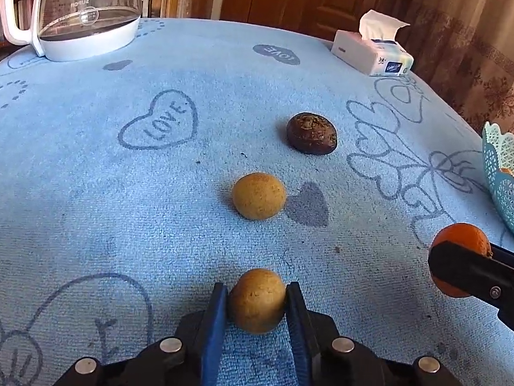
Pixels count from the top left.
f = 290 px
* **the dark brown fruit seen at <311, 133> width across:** 39 mm
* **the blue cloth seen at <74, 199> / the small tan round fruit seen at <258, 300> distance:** 120 mm
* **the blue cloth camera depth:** 142 mm
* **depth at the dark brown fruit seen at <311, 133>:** 201 mm
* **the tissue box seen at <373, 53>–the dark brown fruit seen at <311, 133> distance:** 277 mm
